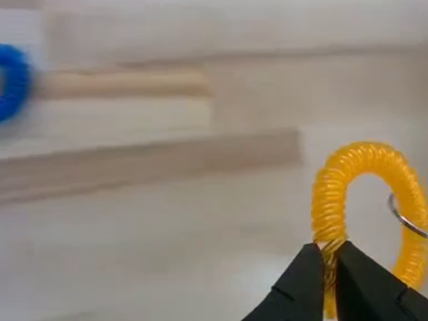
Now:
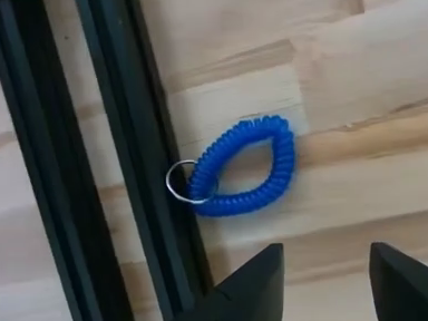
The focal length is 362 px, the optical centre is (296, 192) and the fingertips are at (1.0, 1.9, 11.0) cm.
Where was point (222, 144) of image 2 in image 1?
out of view
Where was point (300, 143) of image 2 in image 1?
[37, 76]
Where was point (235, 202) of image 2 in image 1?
out of view
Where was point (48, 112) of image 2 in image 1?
out of view
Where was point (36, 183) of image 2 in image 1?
out of view
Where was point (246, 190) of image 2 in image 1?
out of view
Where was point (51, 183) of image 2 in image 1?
out of view
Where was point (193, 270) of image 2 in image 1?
out of view
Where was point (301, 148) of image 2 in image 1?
[38, 81]
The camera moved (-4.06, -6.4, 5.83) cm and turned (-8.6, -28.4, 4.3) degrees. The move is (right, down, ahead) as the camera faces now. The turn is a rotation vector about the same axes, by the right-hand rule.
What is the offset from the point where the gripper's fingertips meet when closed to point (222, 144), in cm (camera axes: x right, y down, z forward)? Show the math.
Match in image 1: out of view, so can't triangulate
Depth by eye ≈ 16.4 cm
Right of the camera = (x - centre x) × depth / focal length = (222 - 296) × 16.4 / 362 = -3.4 cm
Down from the camera = (y - centre y) × depth / focal length = (144 - 192) × 16.4 / 362 = -2.2 cm
Offset = (right, down, depth) - fingertips = (-3.4, -2.2, 16.4) - (1.0, 1.9, 11.0) = (-4.4, -4.1, 5.4) cm
Between the fingers? no
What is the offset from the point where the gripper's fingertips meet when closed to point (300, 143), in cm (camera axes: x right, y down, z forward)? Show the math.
Match in image 1: (37, 76)
Lens distortion: small
Corrected for the turn = (37, 76) rotated by (8.6, 28.4, -4.3) degrees = (236, 52)
Parallax in y = 52 - 143 = -91 px
Pixels from centre = 52 - 192 = -140 px
Depth = (focal length × move down - pixels from centre × move ahead) / parallax = (362 × (-6.4) - (-140) × 5.83) / (-91) = (-2316.8 - (-816.2)) / (-91) = -1500.6 / (-91) = 16.5 cm
Right of the camera = (x - centre x) × depth / focal length = (300 - 296) × 16.5 / 362 = 0.2 cm
Down from the camera = (y - centre y) × depth / focal length = (143 - 192) × 16.5 / 362 = -2.2 cm
Offset = (right, down, depth) - fingertips = (0.2, -2.2, 16.5) - (1.0, 1.9, 11.0) = (-0.8, -4.1, 5.5) cm
Between the fingers? no
